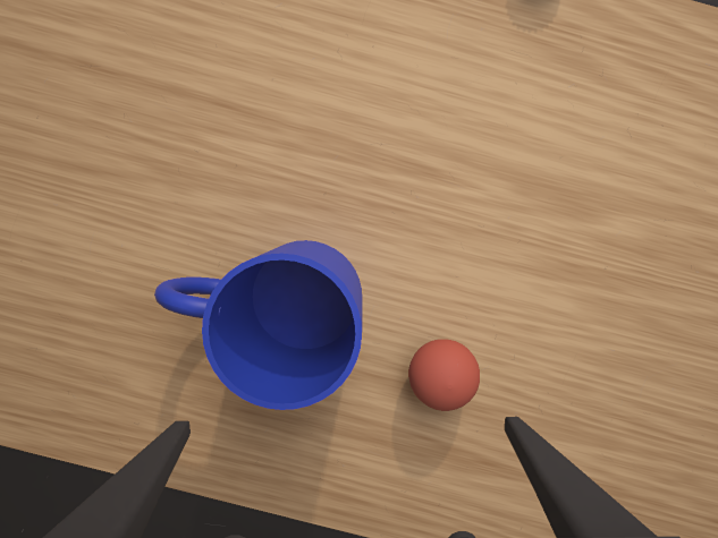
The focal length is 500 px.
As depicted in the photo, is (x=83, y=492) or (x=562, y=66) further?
(x=83, y=492)

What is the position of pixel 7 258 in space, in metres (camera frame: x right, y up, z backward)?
(-0.225, 0.007, -0.320)

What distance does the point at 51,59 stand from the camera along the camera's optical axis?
305 mm

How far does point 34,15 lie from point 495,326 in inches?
13.47

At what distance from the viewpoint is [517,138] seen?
1.012 feet

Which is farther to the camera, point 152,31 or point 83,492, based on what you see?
point 83,492

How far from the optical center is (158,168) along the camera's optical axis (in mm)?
312

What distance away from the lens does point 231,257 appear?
12.55 inches

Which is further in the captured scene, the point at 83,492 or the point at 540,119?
the point at 83,492

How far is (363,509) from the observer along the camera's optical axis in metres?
0.338

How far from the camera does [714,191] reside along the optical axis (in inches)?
12.26

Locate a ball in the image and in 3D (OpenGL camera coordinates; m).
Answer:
(444, 375), at (0.048, -0.060, -0.284)

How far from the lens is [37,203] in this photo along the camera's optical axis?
31.6cm

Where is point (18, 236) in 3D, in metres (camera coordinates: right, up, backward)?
(-0.216, 0.021, -0.318)

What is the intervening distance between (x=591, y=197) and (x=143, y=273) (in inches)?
11.29

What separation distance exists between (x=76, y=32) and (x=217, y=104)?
0.094 metres

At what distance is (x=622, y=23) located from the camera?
0.300 m

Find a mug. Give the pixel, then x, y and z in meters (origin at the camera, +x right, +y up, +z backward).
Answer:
(278, 323), at (-0.051, -0.035, -0.319)

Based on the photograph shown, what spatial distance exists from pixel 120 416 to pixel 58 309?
0.080m
